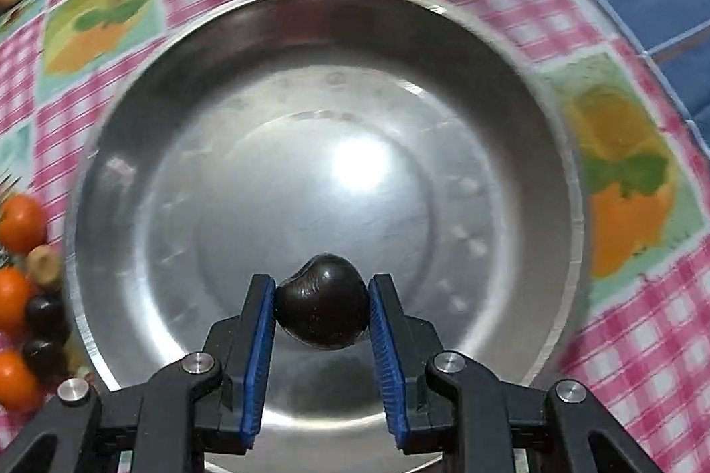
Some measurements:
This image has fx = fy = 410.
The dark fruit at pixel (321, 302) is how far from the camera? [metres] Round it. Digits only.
0.11

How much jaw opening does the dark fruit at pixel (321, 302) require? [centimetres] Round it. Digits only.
3

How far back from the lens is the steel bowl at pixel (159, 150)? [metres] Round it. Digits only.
0.21

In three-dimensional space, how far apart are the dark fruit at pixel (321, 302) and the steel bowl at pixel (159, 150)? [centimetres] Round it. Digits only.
14

